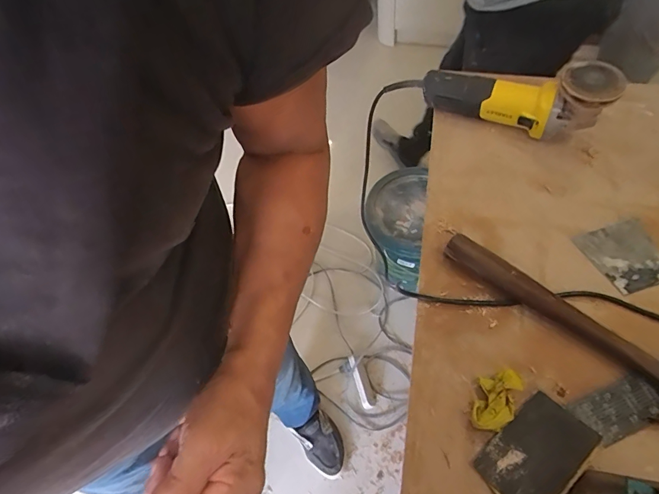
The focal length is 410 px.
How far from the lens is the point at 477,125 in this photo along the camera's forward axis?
0.660 metres

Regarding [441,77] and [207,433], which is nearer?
[207,433]

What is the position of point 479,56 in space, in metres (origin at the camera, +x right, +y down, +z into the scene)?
(0.327, -0.413, 0.855)

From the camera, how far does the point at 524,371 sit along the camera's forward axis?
445 millimetres

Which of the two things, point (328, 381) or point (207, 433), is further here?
point (328, 381)

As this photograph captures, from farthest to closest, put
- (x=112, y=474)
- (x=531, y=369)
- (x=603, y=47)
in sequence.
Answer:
(x=603, y=47) → (x=112, y=474) → (x=531, y=369)

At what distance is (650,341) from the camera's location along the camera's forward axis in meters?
0.450

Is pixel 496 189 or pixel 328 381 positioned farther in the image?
pixel 328 381

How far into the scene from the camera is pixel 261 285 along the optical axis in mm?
342

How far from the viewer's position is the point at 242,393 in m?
0.297

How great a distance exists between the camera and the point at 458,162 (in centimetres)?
61.6

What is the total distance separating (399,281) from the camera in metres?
1.206

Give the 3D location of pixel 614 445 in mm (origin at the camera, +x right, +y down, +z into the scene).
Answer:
(300, 209, 403)

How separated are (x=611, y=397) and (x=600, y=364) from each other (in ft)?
0.115

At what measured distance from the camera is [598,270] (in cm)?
49.5

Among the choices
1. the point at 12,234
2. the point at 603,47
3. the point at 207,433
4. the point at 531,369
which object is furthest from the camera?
the point at 603,47

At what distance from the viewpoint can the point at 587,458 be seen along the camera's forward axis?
374 mm

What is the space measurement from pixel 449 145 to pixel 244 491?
1.828 feet

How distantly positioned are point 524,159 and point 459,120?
127mm

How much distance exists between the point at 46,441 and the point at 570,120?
65.4 cm

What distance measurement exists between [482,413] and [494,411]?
0.050ft

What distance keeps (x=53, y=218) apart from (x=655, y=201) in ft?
2.267

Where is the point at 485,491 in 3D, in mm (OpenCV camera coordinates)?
(155, 244, 392)
